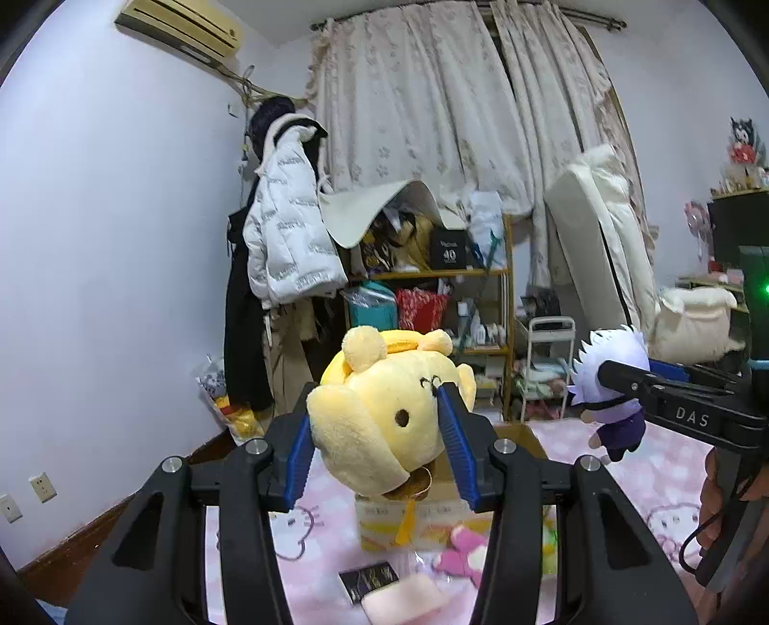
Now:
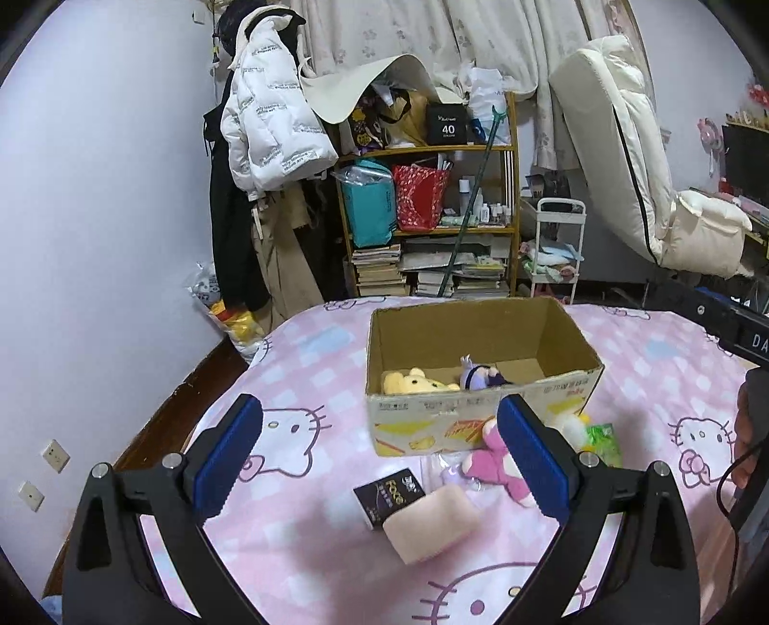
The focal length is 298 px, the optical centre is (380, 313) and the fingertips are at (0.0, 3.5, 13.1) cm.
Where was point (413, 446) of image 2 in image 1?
[392, 543]
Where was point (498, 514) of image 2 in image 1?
[463, 599]
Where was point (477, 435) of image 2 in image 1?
[447, 538]
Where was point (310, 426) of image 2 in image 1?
[305, 522]
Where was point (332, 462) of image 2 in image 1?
[322, 551]
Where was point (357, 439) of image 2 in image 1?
[345, 535]
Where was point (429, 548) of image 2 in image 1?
[400, 617]
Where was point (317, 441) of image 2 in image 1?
[310, 534]
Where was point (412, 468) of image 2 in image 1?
[390, 561]
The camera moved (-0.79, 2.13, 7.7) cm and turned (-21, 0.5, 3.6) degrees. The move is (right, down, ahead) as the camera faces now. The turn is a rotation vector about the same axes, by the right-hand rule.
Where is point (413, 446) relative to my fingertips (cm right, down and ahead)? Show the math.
In image 1: (392, 543)
Lens distortion: too large to triangulate
Estimated depth ≈ 29.2 cm
Right of the camera ≈ 3.5 cm
Down from the camera ≈ 14.1 cm
Offset = (right, down, depth) - fingertips = (3.5, 14.1, 29.2) - (0.0, 3.5, 13.1) = (3.5, 10.6, 16.1) cm
Between the fingers? no
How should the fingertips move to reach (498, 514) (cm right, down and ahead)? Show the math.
In image 1: (463, 599)
Lens distortion: too large to triangulate
Estimated depth ≈ 22.7 cm
Right of the camera ≈ 11.6 cm
Down from the camera ≈ 19.9 cm
Offset = (right, down, depth) - fingertips = (11.6, 19.9, 22.7) - (0.0, 3.5, 13.1) = (11.6, 16.4, 9.6) cm
Between the fingers? no
